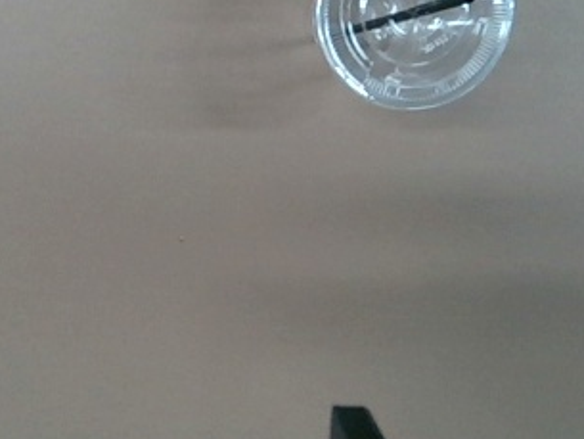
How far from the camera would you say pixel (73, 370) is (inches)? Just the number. 22
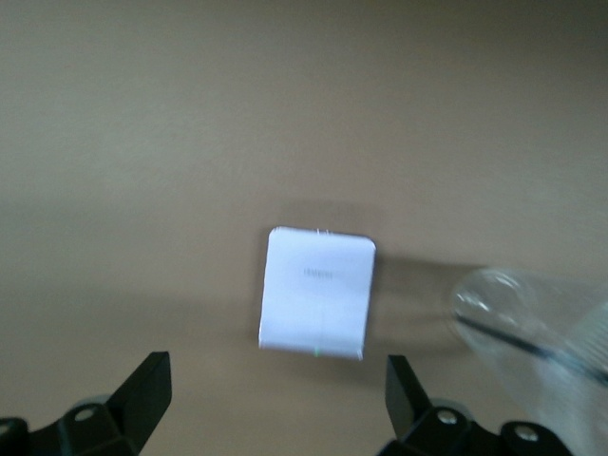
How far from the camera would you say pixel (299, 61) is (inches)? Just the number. 10
